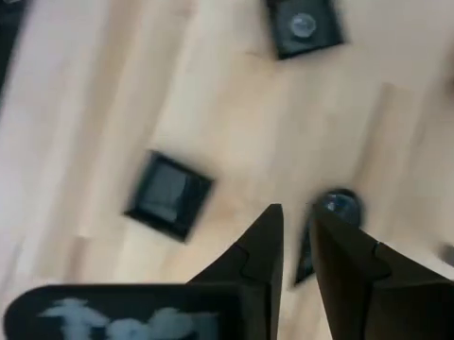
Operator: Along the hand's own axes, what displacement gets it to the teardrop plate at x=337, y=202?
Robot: right: 46 mm, down: 70 mm, forward: 153 mm
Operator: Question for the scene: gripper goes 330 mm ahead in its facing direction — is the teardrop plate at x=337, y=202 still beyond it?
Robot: nope
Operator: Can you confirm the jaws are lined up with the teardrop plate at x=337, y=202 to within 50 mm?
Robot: nope
